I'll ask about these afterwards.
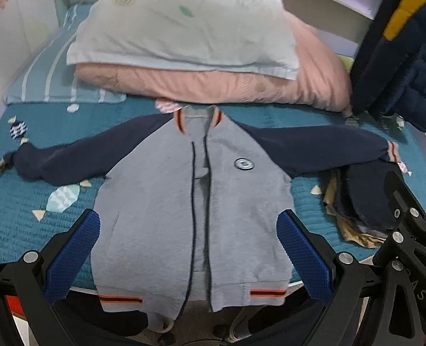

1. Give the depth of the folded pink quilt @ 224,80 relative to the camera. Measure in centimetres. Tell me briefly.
About 63.2 centimetres.
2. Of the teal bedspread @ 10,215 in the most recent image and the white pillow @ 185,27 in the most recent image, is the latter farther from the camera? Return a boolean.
true
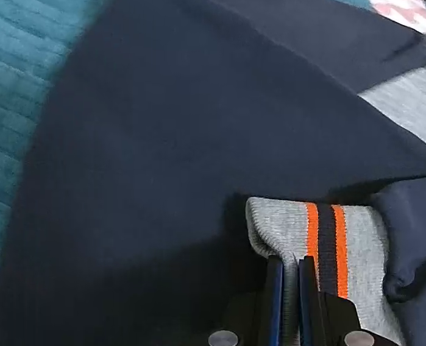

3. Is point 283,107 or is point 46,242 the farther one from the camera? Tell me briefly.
It would be point 283,107.
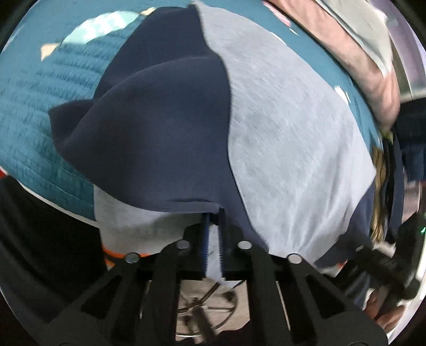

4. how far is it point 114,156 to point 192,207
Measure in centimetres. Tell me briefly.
~6.8 centimetres
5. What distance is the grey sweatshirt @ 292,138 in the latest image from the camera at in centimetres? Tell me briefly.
16.2 centimetres or so.
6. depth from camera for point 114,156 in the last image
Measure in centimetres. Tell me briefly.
Close to 9.6 centimetres.
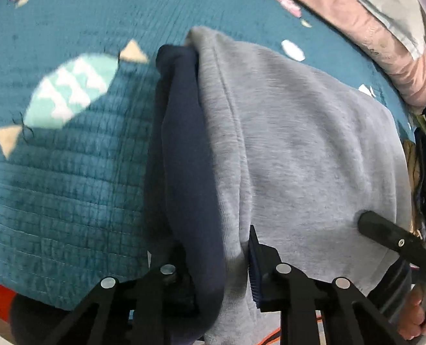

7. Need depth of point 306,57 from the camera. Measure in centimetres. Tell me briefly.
Somewhere near 23.9 centimetres.
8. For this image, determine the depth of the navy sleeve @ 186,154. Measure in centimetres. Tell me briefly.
Somewhere near 10.1 centimetres.
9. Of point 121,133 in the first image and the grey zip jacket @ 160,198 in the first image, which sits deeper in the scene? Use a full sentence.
Point 121,133 in the first image is the more distant one.
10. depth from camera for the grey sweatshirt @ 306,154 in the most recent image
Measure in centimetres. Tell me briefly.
Its depth is about 14.0 centimetres.
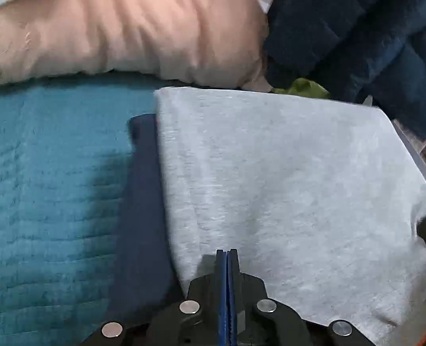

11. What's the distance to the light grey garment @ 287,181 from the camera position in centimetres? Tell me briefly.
The light grey garment @ 287,181 sits about 15.0 centimetres away.
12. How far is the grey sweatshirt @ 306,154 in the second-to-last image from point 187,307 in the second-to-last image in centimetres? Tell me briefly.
I'd say 13.1 centimetres.
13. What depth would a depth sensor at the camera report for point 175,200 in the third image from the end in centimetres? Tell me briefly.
About 11.7 centimetres from the camera.
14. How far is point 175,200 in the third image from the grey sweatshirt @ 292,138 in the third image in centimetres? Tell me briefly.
approx 13.7 centimetres
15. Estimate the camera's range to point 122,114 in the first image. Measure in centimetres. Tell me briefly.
Point 122,114 in the first image sits about 60.8 centimetres away.
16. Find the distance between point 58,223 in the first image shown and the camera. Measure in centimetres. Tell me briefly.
Somewhere near 40.1 centimetres.
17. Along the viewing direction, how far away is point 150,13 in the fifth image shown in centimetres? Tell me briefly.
24.7 centimetres.
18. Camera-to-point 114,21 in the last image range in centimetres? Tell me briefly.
About 23.9 centimetres.
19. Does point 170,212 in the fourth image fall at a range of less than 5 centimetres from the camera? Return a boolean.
false
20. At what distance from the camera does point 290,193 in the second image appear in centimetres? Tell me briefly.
13.8 centimetres from the camera.
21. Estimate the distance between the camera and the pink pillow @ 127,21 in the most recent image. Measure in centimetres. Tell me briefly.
Its depth is about 24.3 centimetres.
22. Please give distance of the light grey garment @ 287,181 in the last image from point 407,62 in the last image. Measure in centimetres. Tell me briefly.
32.7 centimetres or so.
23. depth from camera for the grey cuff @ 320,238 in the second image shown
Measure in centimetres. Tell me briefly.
Roughly 12.2 centimetres from the viewpoint.
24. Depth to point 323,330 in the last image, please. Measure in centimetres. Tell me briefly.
Close to 6.1 centimetres.
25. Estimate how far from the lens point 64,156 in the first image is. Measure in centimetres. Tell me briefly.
Looks like 46.4 centimetres.
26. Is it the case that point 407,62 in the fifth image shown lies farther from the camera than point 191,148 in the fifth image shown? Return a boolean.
true
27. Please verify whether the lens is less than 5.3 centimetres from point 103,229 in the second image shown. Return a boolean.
false
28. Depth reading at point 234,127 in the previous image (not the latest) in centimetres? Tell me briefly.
It's about 11.9 centimetres away.
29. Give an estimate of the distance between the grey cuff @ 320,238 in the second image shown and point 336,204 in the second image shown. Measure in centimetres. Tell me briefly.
approx 2.5 centimetres
